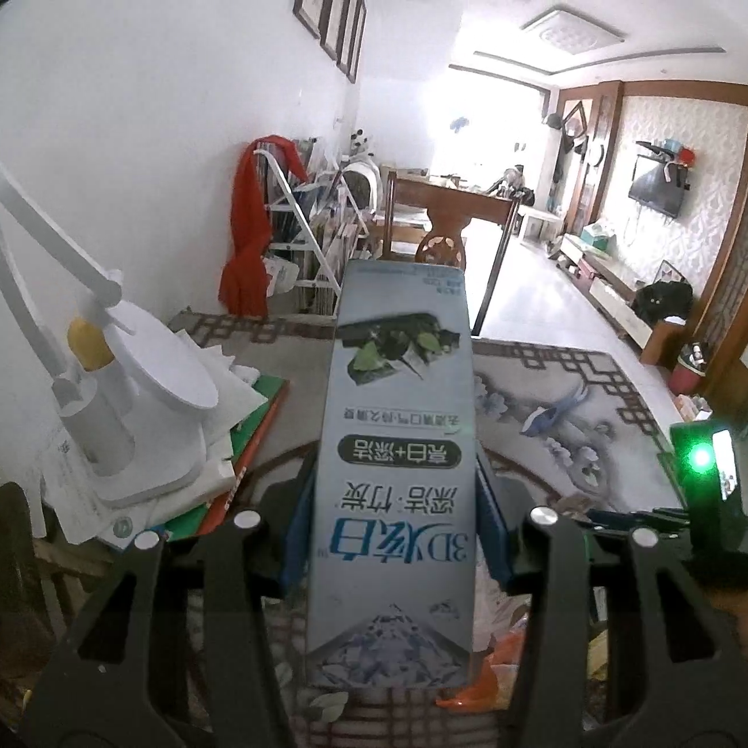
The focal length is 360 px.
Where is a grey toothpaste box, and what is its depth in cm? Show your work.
Location: (400, 461)
Edges: (317, 472), (475, 478)
Size in the image = √((475 − 317)² + (478 − 472)²) = 158 px
Physical size ≈ 4.8 cm
Depth = focal length × physical size / size in the image = 360 × 4.8 / 158 = 10.9 cm
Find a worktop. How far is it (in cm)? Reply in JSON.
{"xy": [572, 392], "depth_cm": 54.3}
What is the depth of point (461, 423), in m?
0.12
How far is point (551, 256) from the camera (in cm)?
376.1
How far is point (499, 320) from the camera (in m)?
2.34
